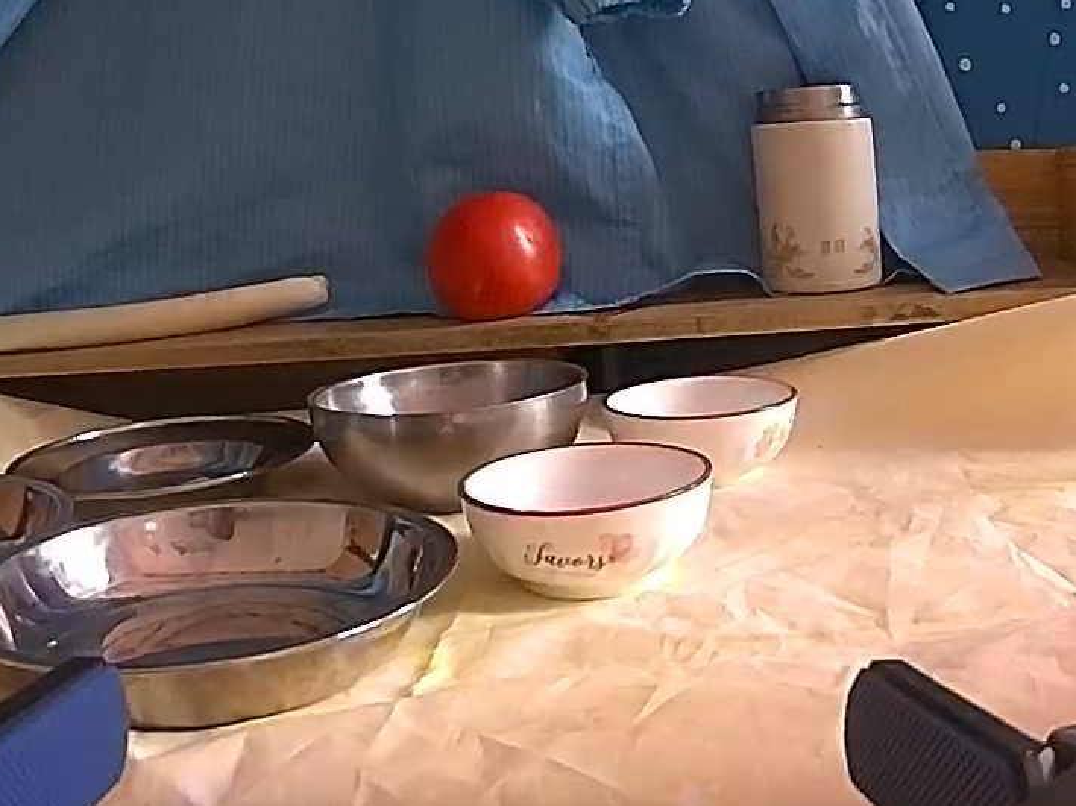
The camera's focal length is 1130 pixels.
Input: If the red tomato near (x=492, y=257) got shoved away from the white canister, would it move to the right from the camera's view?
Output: no
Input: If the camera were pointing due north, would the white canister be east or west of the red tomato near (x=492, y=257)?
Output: east
